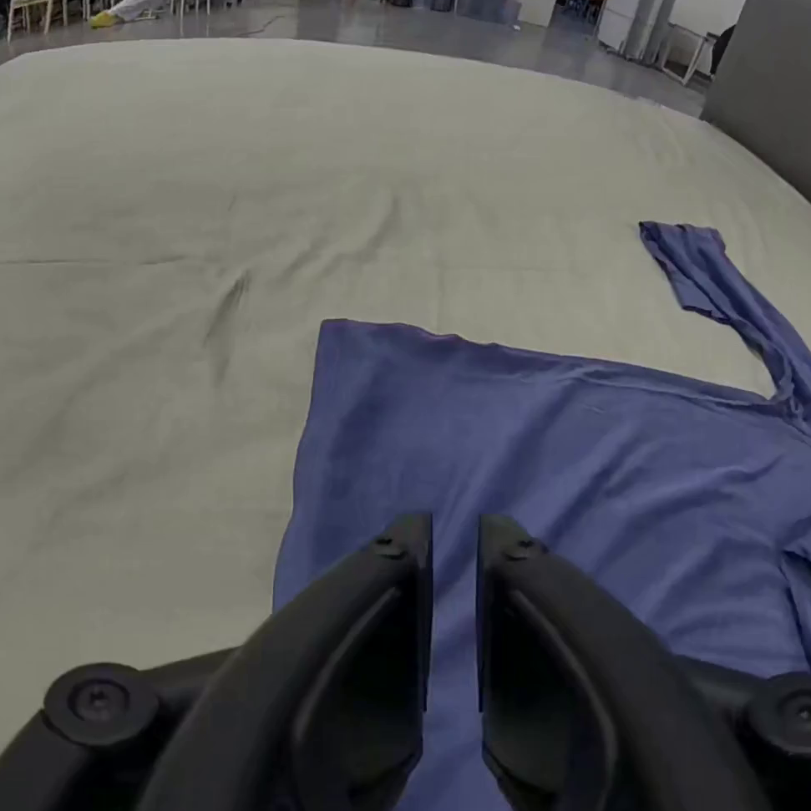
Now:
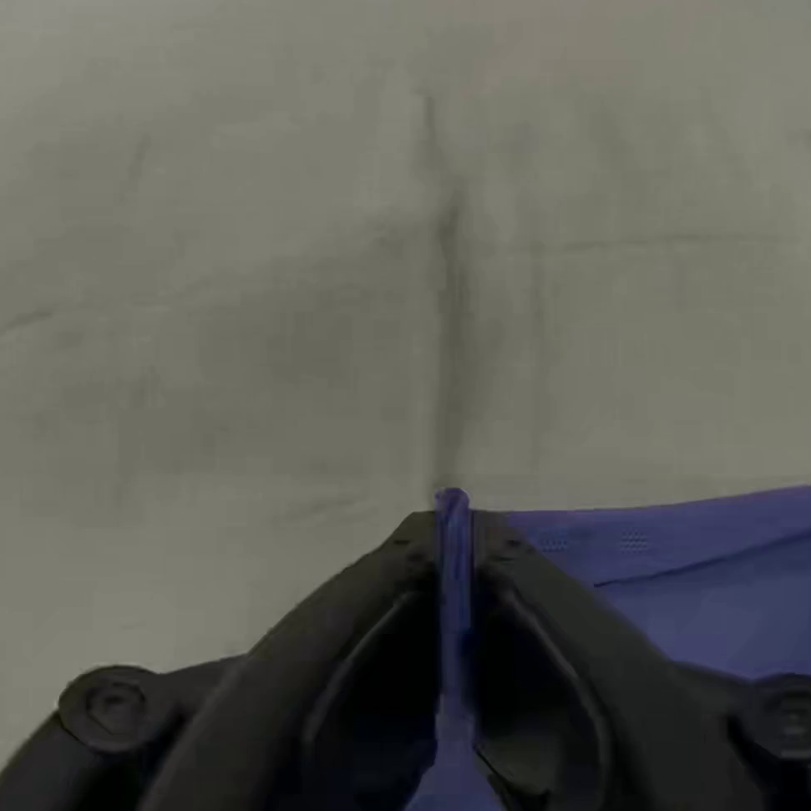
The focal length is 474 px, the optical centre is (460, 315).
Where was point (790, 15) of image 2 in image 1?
[663, 158]
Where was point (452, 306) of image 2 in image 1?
[399, 282]
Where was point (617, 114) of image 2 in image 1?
[502, 213]
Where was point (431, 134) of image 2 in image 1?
[395, 213]
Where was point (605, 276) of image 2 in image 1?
[479, 280]
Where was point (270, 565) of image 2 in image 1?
[299, 369]
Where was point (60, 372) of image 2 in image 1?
[181, 287]
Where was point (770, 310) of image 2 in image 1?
[577, 305]
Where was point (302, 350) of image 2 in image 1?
[325, 290]
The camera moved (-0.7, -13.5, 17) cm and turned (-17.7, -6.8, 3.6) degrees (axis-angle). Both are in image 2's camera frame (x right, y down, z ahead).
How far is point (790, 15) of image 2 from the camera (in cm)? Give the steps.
Match in image 1: (663, 158)
Lens distortion: too large to triangulate
Estimated depth ≈ 44.1 cm
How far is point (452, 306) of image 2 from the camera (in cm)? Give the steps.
Match in image 1: (399, 282)
Lens distortion: small
With the camera's turn undone = (399, 282) rotated by (17.7, 6.8, -3.6) degrees = (447, 130)
Shift in y = 130 − 306 = -176 px
Pixels from centre = 130 − 315 = -185 px
Depth = (focal length × move down − pixels from centre × move ahead) ÷ shift = (474 × (-13.5) − (-185) × 17) ÷ (-176) = (-6399 − (-3145)) ÷ (-176) = -3254 ÷ (-176) = 18.5 cm
